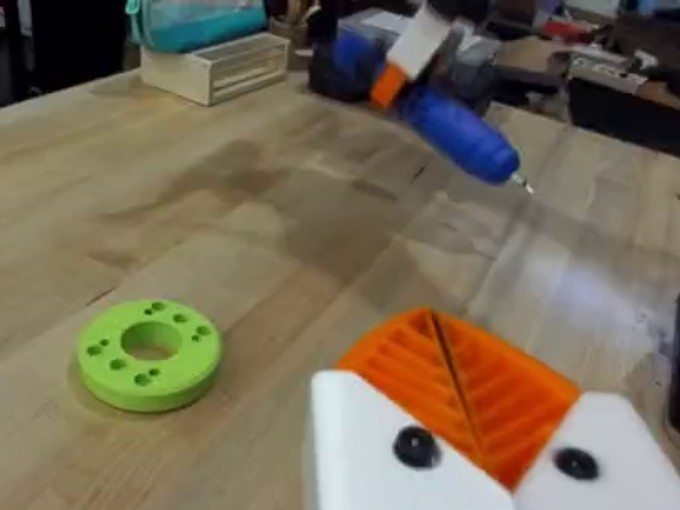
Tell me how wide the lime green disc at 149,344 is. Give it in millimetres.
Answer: 86 millimetres wide.
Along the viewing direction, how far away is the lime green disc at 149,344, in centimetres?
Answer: It's about 39.9 centimetres away.
